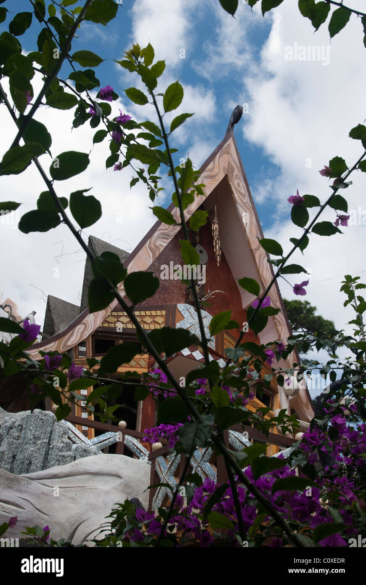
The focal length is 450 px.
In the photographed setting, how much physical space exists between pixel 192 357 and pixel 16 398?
2198mm

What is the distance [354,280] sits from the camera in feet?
6.95

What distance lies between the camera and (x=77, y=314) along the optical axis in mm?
6789

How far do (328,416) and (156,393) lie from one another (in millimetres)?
660

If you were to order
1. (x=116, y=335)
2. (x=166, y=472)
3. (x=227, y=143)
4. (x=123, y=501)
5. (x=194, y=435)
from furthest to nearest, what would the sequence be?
(x=227, y=143) → (x=116, y=335) → (x=123, y=501) → (x=166, y=472) → (x=194, y=435)

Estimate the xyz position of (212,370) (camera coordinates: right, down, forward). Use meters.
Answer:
(0.04, 0.09, 0.54)

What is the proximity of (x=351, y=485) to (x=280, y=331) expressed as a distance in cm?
403

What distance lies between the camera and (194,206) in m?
5.25

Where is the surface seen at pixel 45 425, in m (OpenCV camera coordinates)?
(-1.22, 1.18, 3.96)

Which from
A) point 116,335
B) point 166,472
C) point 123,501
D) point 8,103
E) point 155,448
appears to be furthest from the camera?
point 116,335

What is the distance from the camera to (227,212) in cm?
619

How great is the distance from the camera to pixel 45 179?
0.58m

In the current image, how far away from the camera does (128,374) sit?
109cm

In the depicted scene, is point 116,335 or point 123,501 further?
point 116,335

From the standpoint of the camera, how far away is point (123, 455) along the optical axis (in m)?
3.99

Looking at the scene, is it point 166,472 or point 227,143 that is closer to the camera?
point 166,472

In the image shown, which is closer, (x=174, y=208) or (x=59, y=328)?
(x=174, y=208)

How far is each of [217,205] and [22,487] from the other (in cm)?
435

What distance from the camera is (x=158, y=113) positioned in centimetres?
74

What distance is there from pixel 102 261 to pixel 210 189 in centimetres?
528

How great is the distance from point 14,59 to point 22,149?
9.9 inches

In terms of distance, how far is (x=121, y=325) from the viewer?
4.93 meters

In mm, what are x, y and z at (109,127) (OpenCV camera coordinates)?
(-219, -492, 1339)
